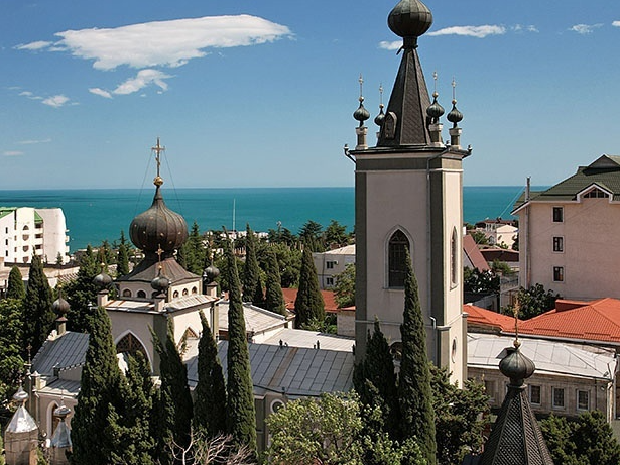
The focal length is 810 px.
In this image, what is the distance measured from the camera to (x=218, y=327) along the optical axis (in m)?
34.6

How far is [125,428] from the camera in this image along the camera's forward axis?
23278 mm

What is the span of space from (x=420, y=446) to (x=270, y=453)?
165 inches

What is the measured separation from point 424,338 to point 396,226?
4.76 meters

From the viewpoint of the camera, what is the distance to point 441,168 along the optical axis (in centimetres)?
2483

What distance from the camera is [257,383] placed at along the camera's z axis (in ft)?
90.6

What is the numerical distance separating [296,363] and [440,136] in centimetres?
896

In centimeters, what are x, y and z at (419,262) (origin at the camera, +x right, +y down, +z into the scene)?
(337, 96, 2534)

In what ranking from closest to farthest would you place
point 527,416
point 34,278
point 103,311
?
point 527,416 < point 103,311 < point 34,278

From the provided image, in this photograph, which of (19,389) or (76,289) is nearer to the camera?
(19,389)

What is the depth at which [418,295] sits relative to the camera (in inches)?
903

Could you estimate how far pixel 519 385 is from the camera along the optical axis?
70.0 ft

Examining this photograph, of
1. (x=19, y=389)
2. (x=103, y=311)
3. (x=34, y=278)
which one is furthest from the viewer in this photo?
(x=34, y=278)

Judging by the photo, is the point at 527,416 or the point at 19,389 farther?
the point at 19,389

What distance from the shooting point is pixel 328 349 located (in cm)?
2850

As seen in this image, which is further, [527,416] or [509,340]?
[509,340]

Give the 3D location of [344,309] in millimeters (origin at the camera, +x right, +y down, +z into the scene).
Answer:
(2120, 4835, 50929)

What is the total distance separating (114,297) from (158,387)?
7.34 metres

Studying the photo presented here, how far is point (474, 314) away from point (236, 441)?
20.7 metres

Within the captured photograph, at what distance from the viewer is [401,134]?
25592 mm

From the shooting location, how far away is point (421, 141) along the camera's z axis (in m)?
25.4

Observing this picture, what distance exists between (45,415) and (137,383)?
27.6ft

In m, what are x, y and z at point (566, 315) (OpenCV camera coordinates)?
(11.93, 3.92, 38.73)
